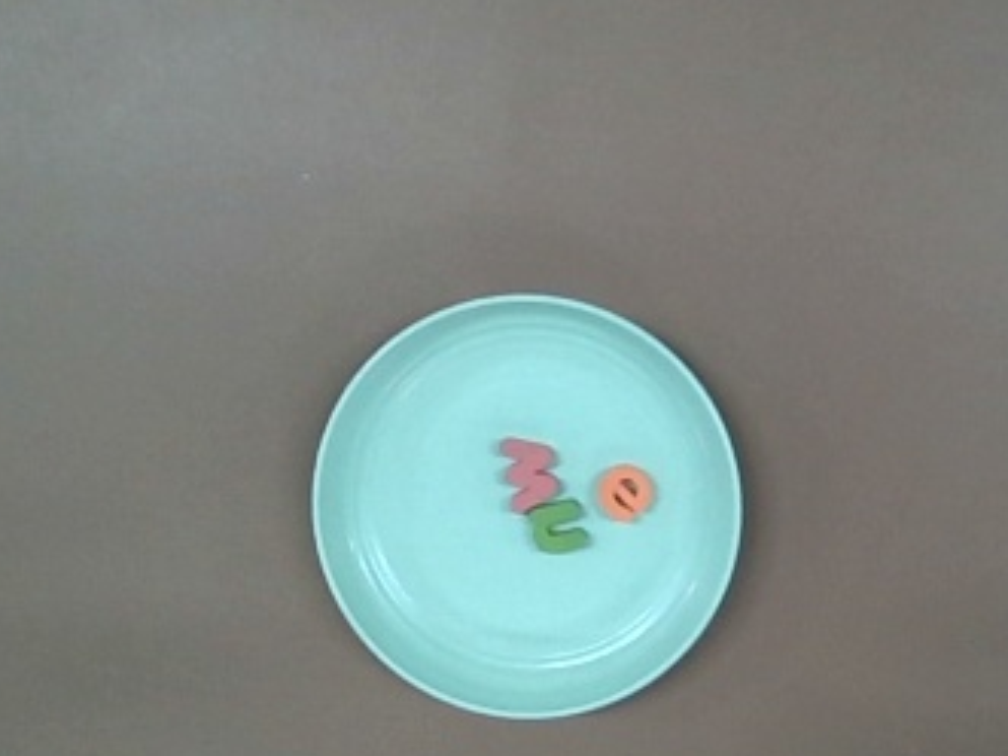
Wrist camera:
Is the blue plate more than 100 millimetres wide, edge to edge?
yes
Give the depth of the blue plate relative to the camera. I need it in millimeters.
570 millimetres
